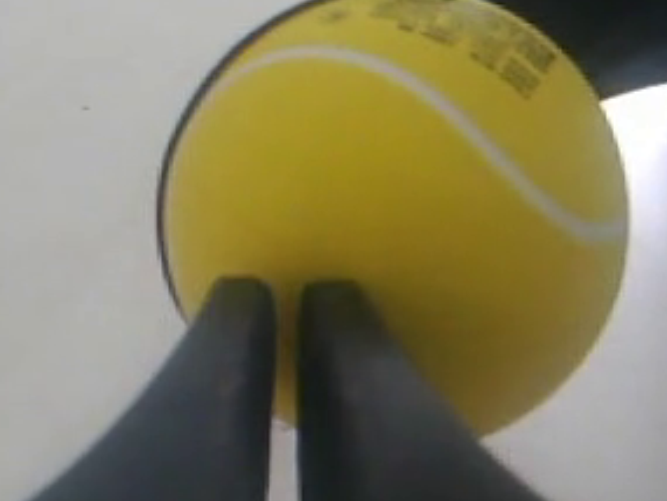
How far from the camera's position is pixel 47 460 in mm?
389

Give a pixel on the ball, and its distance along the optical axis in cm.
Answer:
[396, 200], 12.7 cm

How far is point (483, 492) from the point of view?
79 millimetres

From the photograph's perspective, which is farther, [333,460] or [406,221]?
[406,221]

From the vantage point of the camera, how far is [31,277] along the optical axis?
475 mm

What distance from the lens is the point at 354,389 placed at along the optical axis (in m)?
0.094

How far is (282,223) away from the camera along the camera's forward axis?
0.129m

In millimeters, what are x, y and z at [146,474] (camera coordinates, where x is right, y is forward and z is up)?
(-13, 80, -15)

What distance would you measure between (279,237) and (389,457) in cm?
4.9

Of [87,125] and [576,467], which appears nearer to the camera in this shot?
[576,467]

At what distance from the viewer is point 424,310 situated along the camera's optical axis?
13.0cm

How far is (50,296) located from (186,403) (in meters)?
0.387

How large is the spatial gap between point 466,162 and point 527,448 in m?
0.274

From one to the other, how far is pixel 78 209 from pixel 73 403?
0.129 m

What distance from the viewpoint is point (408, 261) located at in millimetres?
128

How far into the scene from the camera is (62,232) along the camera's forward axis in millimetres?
503

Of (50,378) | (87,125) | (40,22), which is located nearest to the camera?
(50,378)

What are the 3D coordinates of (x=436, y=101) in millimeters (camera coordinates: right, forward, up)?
(12, 128, 17)
